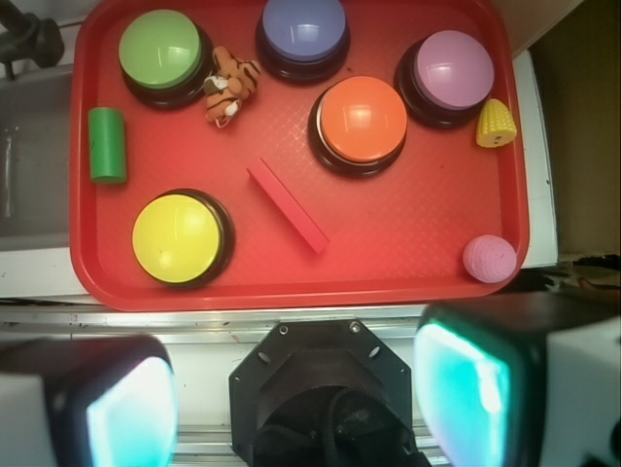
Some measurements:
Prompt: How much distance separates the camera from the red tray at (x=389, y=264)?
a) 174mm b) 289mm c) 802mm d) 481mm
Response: b) 289mm

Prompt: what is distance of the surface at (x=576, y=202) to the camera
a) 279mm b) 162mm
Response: a) 279mm

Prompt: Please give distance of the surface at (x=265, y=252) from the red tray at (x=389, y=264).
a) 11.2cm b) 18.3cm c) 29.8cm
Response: a) 11.2cm

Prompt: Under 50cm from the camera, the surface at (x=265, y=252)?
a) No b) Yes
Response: b) Yes

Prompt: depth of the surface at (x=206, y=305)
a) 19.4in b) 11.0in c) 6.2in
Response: b) 11.0in

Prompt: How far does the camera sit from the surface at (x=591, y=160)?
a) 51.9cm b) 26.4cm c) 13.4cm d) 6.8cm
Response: b) 26.4cm

